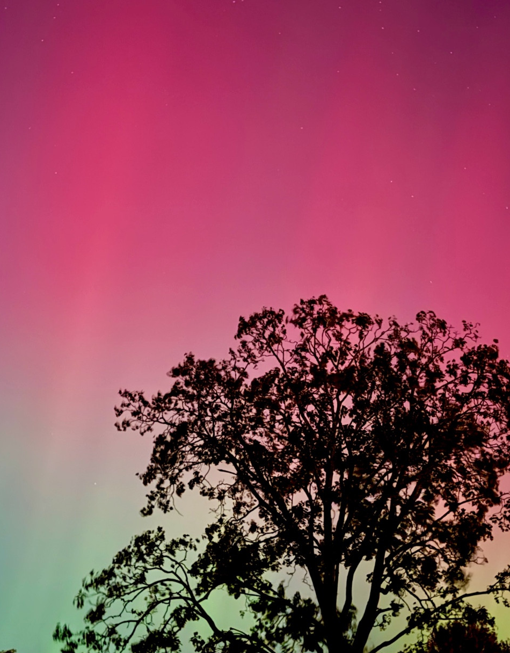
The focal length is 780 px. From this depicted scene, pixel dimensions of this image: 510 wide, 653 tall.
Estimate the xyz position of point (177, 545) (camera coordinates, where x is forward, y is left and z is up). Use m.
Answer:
(21.78, 2.13, -6.08)

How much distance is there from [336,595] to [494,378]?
7478 mm

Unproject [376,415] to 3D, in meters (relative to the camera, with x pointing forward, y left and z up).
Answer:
(21.46, -3.37, -2.48)

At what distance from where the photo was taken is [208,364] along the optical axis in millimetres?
22802

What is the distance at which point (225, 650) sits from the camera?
20.9m

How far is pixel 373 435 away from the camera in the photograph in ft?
70.0

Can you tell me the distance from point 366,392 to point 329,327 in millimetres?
2114

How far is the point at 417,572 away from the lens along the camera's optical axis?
70.8 ft

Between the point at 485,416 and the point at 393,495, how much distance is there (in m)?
3.36

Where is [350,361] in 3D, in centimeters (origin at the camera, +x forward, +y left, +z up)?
(2183, -269, -98)

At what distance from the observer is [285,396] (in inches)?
871

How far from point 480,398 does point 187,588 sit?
9555mm

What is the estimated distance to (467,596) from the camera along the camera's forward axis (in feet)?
69.0

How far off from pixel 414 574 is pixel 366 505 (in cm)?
246

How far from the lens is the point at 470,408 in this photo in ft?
69.9

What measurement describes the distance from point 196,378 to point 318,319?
393 cm

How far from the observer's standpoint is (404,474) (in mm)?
21351

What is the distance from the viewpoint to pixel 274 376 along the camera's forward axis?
73.0 ft
